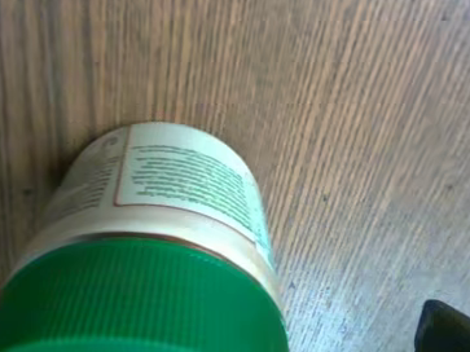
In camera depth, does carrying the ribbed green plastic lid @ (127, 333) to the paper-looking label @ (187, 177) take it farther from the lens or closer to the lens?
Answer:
farther
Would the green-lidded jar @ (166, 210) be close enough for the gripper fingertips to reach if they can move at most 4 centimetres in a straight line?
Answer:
yep
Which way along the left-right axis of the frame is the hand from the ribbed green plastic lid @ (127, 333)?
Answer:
right
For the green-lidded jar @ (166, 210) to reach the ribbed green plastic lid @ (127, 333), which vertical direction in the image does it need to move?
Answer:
down
